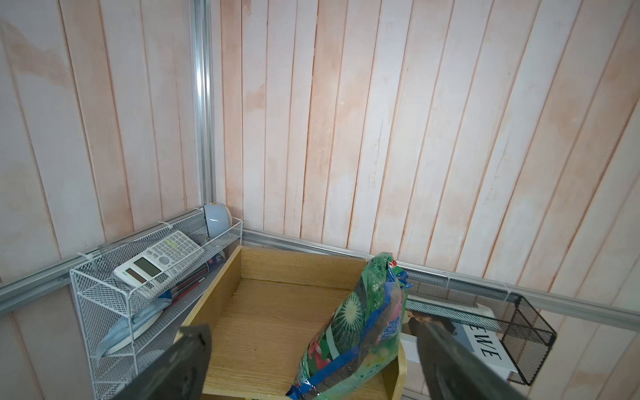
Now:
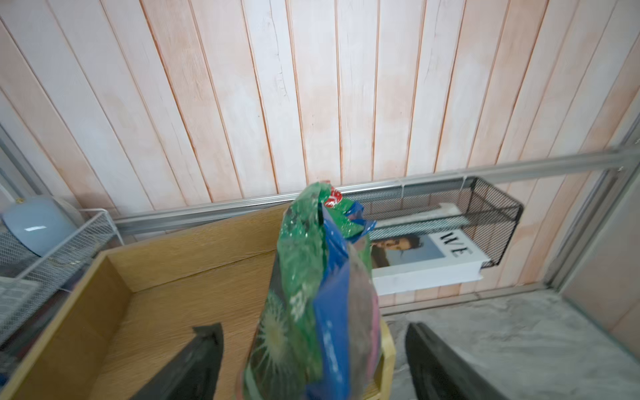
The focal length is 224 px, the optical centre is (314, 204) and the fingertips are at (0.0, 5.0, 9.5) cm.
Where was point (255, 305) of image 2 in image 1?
[315, 317]
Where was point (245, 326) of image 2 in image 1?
[306, 327]
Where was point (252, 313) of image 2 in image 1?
[312, 321]
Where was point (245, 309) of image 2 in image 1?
[308, 317]
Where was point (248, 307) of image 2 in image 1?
[310, 317]
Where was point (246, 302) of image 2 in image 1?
[309, 313]
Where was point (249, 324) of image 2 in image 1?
[309, 326]
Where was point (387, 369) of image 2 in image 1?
[399, 385]
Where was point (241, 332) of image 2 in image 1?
[304, 330]
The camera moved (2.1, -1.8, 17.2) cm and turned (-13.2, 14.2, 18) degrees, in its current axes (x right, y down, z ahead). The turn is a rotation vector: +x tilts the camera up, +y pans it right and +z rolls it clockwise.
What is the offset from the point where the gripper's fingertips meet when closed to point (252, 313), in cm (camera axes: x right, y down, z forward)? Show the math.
Same point in image 1: (312, 321)
Lens distortion: small
Without the rotation = (312, 321) rotated by (13.2, -14.2, -18) degrees = (285, 267)
Disparity in y = 267 - 313 = -46 px
Pixels from centre = 267 - 204 = 63 px
Depth = (focal length * move down - pixels from centre * move ahead) / disparity = (224 * (-1.8) - 63 * 17.2) / (-46) = (-403.2 - 1083.6) / (-46) = -1486.8 / (-46) = 32.3 cm
Right of the camera ≈ -8.8 cm
Down from the camera ≈ 14.6 cm
Offset = (right, down, depth) - fingertips = (-8.8, 14.6, 32.3) - (0.0, 5.0, 9.5) = (-8.8, 9.6, 22.8) cm
If I closed now, would that point be between the fingertips? no
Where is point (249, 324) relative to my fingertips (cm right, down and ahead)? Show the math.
Same point in image 1: (309, 326)
Lens distortion: small
Without the rotation = (309, 326) rotated by (13.2, -14.2, -18) degrees = (284, 272)
Disparity in y = 272 - 324 = -52 px
Pixels from centre = 272 - 204 = 68 px
Depth = (focal length * move down - pixels from centre * move ahead) / disparity = (224 * (-1.8) - 68 * 17.2) / (-52) = (-403.2 - 1169.6) / (-52) = -1572.8 / (-52) = 30.2 cm
Right of the camera ≈ -8.7 cm
Down from the camera ≈ 15.1 cm
Offset = (right, down, depth) - fingertips = (-8.7, 15.1, 30.2) - (0.0, 5.0, 9.5) = (-8.7, 10.1, 20.7) cm
If I closed now, would that point be between the fingertips? no
